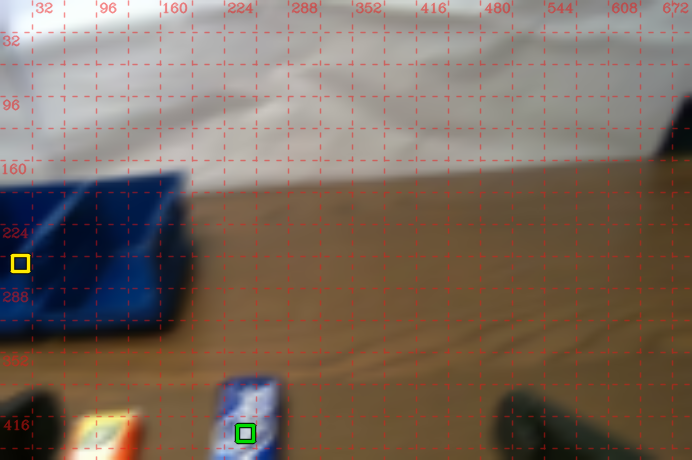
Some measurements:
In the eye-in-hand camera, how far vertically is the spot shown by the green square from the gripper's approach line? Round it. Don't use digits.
fourteen centimetres down
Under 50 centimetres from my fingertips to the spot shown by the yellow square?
yes
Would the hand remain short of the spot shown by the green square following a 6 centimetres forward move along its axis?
yes
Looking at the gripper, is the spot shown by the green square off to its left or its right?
left
